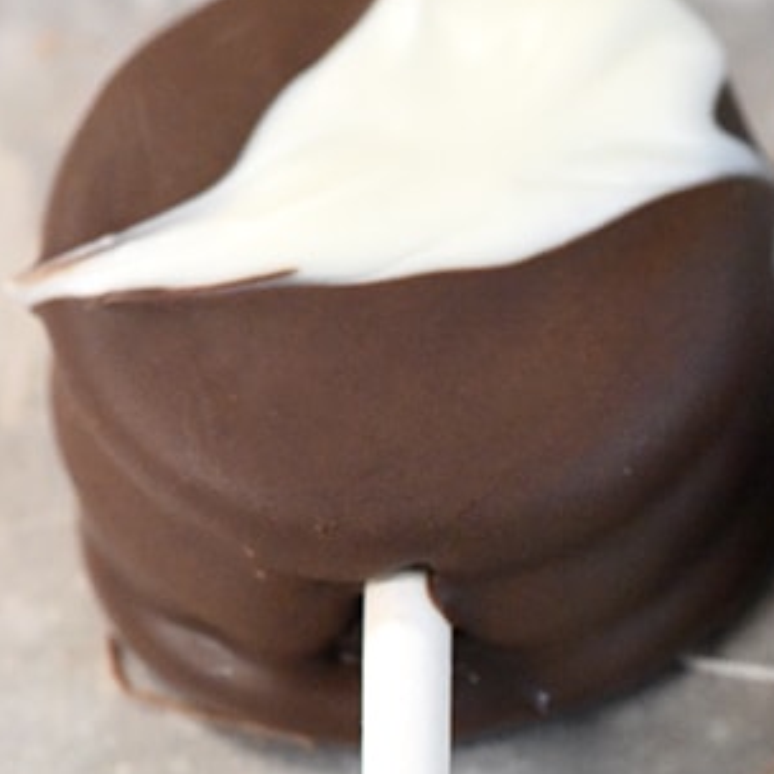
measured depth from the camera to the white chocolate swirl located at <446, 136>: 0.213m
